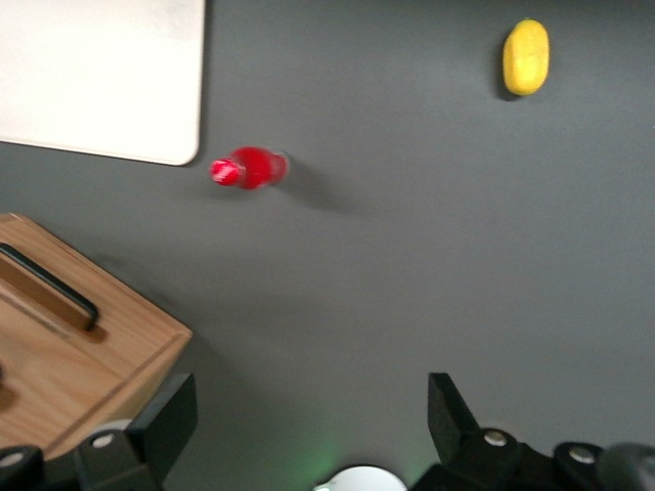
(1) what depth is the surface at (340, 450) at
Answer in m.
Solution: around 0.669 meters
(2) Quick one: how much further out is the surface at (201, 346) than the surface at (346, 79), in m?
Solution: around 0.112 meters
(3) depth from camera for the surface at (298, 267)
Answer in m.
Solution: around 0.599 meters
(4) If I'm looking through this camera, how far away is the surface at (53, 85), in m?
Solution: around 0.567 meters
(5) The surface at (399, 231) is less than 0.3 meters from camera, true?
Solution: no
